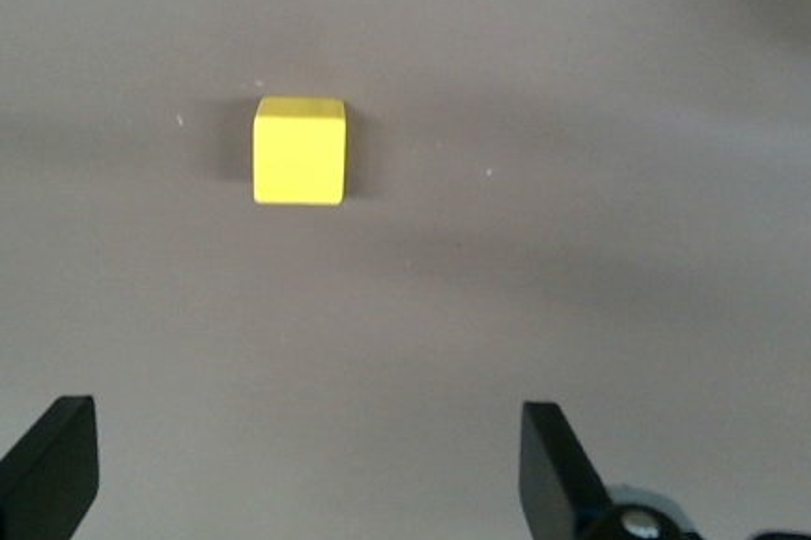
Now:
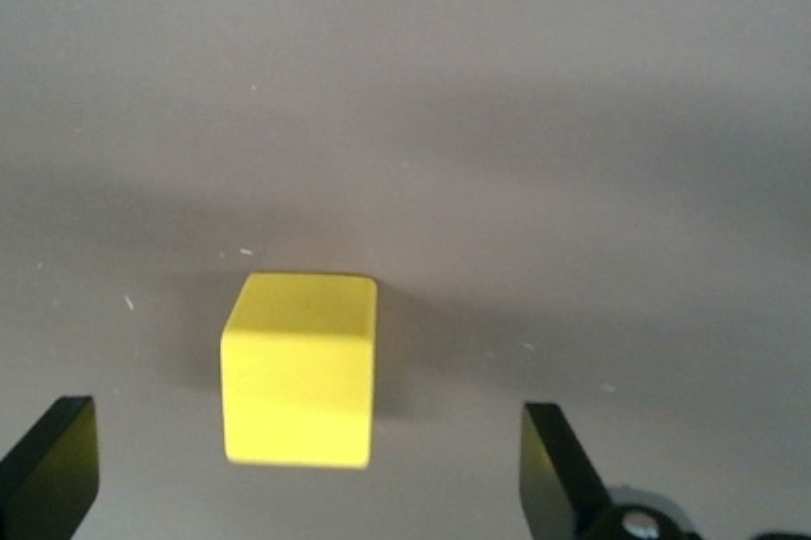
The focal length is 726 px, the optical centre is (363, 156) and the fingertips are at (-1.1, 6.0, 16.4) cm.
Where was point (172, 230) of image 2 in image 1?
[211, 69]
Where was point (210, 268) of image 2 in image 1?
[235, 95]
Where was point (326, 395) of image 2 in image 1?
[318, 156]
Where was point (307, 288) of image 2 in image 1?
[302, 101]
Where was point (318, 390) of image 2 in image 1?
[313, 153]
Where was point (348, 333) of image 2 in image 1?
[332, 116]
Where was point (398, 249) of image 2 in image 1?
[360, 81]
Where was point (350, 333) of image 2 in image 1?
[333, 116]
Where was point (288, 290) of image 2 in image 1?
[290, 102]
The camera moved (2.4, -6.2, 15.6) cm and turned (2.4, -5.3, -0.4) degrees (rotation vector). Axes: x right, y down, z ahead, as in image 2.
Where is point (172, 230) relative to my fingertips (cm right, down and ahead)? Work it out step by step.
In image 1: (211, 69)
Lens distortion: small
Corrected for the turn = (211, 69) rotated by (-2.4, 5.3, 0.4) degrees = (281, 100)
Shift in y = 100 - 230 = -130 px
Pixels from centre = 100 - 156 = -56 px
Depth = (focal length × move down - pixels from centre × move ahead) / shift = (726 × (-6.2) - (-56) × 15.6) / (-130) = (-4501.2 - (-873.6)) / (-130) = -3627.6 / (-130) = 27.9 cm
Right of the camera = (x - centre x) × depth / focal length = (172 - 363) × 27.9 / 726 = -7.3 cm
Down from the camera = (y - centre y) × depth / focal length = (230 - 156) × 27.9 / 726 = 2.8 cm
Offset = (right, down, depth) - fingertips = (-7.3, 2.8, 27.9) - (-1.1, 6.0, 16.4) = (-6.2, -3.2, 11.5) cm
Would the fingertips close on that exact spot? no
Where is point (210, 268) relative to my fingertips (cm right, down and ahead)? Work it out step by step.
In image 1: (235, 95)
Lens distortion: small
Corrected for the turn = (235, 95) rotated by (-2.4, 5.3, 0.4) degrees = (304, 125)
Shift in y = 125 - 268 = -143 px
Pixels from centre = 125 - 156 = -31 px
Depth = (focal length × move down - pixels from centre × move ahead) / shift = (726 × (-6.2) - (-31) × 15.6) / (-143) = (-4501.2 - (-483.6)) / (-143) = -4017.6 / (-143) = 28.1 cm
Right of the camera = (x - centre x) × depth / focal length = (210 - 363) × 28.1 / 726 = -5.9 cm
Down from the camera = (y - centre y) × depth / focal length = (268 - 156) × 28.1 / 726 = 4.3 cm
Offset = (right, down, depth) - fingertips = (-5.9, 4.3, 28.1) - (-1.1, 6.0, 16.4) = (-4.8, -1.7, 11.7) cm
Would the fingertips close on that exact spot? no
